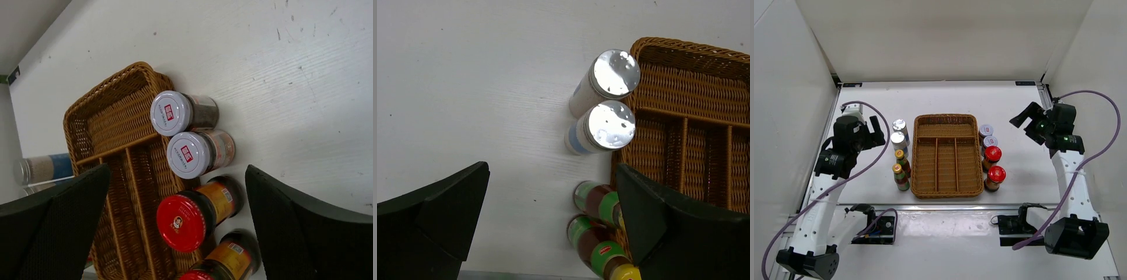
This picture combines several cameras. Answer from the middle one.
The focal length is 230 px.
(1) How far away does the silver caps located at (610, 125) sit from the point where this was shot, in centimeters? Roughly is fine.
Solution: That's 26 cm.
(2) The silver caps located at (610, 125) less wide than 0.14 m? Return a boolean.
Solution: True
